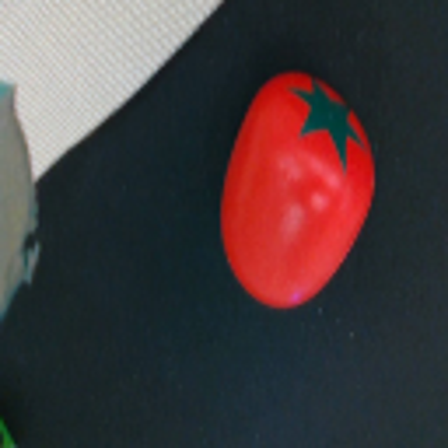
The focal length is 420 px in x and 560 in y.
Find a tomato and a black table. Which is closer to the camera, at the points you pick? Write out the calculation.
Tomato: pixel (295, 183), depth ≈ 13.3 cm
Black table: pixel (124, 334), depth ≈ 19.0 cm
Compare the depths: 13.3 < 19.0
Closer: tomato
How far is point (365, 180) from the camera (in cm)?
13.8
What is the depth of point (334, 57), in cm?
13.8
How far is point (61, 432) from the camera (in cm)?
21.5
